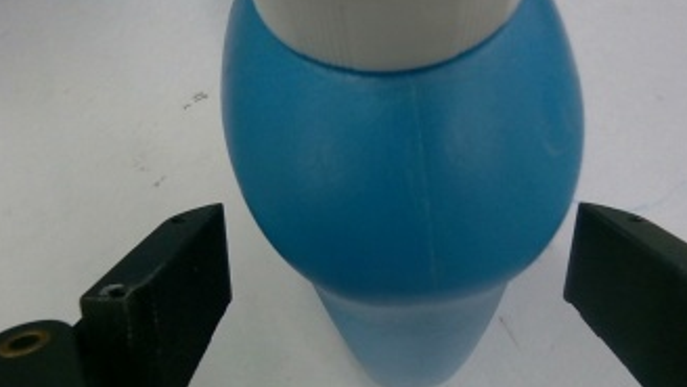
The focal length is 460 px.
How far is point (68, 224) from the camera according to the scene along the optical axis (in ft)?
0.815

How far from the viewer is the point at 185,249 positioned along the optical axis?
0.082 m

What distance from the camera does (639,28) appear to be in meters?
0.263

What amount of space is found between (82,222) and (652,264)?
258mm

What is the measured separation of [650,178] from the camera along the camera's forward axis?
22.1cm

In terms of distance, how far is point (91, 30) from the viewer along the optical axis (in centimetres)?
31.6

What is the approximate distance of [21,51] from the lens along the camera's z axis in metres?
0.315

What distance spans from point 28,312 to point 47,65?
168 millimetres

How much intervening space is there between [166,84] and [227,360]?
17.4 centimetres

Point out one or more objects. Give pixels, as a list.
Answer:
- bottle (405,195)

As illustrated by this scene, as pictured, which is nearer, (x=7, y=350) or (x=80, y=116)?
(x=7, y=350)

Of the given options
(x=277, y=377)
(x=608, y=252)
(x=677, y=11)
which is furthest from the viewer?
(x=677, y=11)

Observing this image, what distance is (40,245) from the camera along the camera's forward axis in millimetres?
244

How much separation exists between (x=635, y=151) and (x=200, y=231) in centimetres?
22.7

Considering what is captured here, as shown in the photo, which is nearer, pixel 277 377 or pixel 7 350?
pixel 7 350

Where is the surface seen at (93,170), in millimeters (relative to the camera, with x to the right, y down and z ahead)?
(-142, -13, 263)

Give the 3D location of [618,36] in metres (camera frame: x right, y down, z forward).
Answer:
(0.161, -0.092, 0.263)

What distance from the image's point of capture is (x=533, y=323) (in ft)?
0.646
